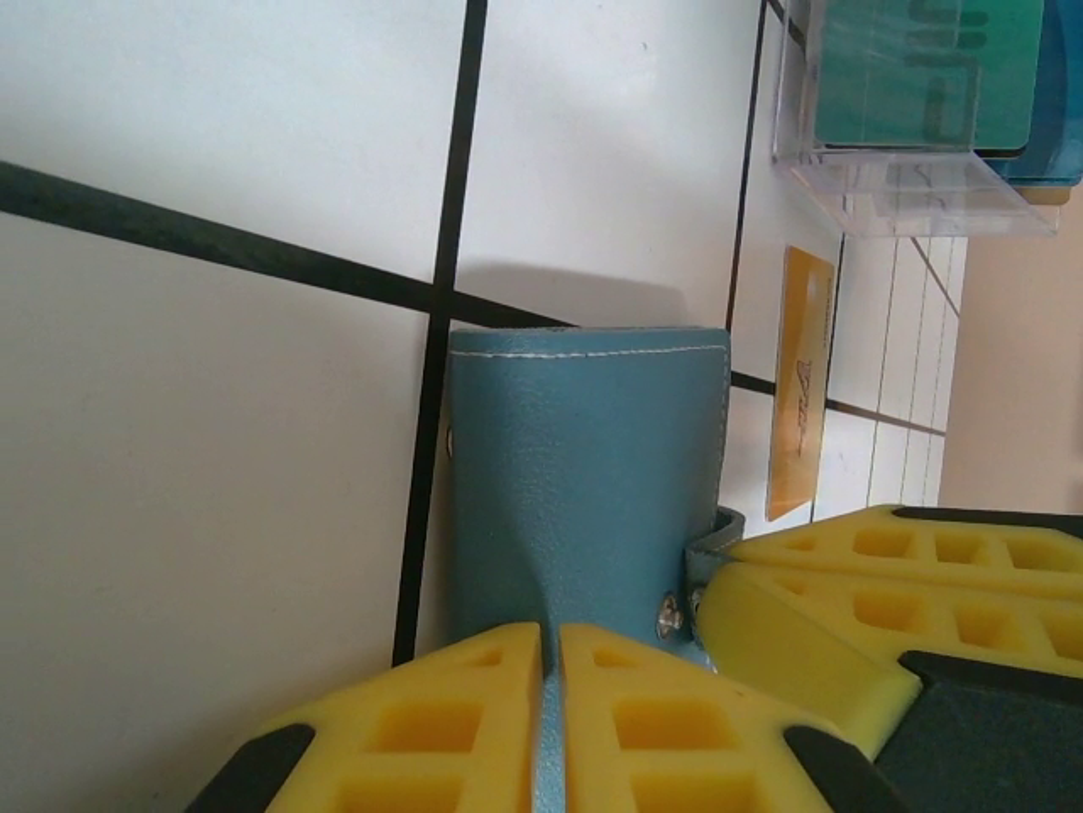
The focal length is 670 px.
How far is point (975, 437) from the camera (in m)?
0.60
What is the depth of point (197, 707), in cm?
6.9
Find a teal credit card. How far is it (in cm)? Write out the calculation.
Pixel: (916, 71)
Edges: (821, 69), (1034, 76)
Size in the image = sqrt((1034 - 821)**2 + (76 - 69)**2) = 213 px
True size ~ 5.3 cm
Depth = focal length * true size / size in the image = 670 * 5.3 / 213 = 16.7 cm
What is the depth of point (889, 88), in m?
0.18
